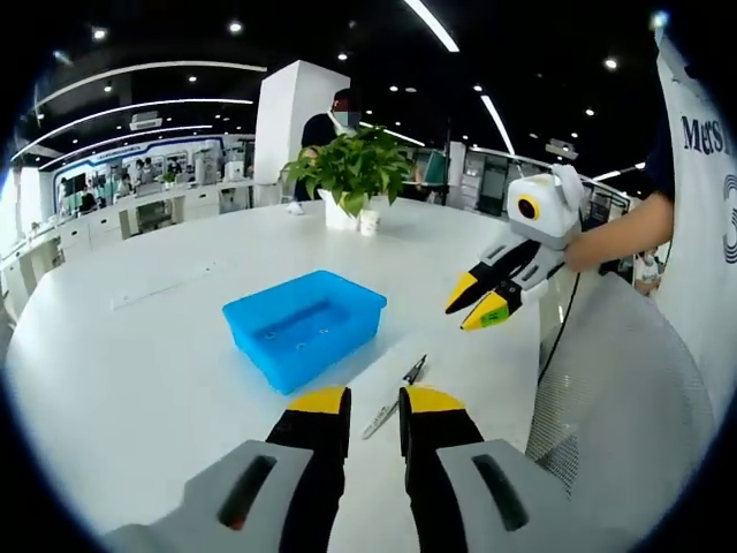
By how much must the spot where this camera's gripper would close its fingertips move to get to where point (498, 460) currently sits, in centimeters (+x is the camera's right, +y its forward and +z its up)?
(3.2, -6.8, 0.6)

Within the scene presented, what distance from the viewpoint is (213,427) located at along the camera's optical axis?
154 mm

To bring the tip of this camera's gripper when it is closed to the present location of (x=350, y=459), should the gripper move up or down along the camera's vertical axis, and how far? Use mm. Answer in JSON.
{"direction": "down", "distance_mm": 89}

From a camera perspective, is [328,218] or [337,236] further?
[328,218]

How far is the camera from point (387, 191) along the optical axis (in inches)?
28.00

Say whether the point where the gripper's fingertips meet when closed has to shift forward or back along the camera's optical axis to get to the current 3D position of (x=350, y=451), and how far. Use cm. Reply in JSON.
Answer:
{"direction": "forward", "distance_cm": 5.0}

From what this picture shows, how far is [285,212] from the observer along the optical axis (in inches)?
38.71

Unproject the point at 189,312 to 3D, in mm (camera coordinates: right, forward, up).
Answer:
(-282, 294, -54)

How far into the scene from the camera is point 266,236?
66.0cm

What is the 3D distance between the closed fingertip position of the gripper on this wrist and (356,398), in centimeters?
12.3

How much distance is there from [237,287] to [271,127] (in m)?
3.467

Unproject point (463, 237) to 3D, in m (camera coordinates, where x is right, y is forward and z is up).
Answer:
(0.344, 0.872, 0.152)

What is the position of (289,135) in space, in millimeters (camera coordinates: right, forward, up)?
(-1083, 2648, 1855)

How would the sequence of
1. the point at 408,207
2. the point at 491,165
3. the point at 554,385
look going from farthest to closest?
the point at 491,165, the point at 408,207, the point at 554,385

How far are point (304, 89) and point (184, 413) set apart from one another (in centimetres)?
362.2

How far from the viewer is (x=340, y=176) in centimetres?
65.5

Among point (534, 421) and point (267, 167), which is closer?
point (534, 421)

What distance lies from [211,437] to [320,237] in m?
0.596

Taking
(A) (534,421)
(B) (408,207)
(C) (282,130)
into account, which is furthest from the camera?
(C) (282,130)

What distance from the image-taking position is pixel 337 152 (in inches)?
25.69

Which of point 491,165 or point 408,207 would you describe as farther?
point 491,165

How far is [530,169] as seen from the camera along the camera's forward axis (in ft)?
13.131

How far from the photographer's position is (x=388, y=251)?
62.9 cm

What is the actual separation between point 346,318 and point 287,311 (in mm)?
83

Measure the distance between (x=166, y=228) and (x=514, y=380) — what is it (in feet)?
3.745

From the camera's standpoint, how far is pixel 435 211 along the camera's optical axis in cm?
143.5

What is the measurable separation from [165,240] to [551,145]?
593.6 cm
